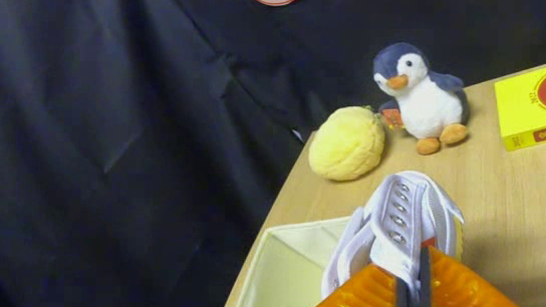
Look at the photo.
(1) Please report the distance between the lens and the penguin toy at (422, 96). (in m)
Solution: 0.524 metres
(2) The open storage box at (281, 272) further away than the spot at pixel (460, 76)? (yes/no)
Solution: No
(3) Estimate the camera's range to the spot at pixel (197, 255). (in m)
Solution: 1.014 metres
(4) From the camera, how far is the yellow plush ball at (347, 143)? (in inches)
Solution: 24.0 inches
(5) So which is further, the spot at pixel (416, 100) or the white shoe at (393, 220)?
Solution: The spot at pixel (416, 100)
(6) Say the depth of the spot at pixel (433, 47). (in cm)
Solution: 68.0 centimetres
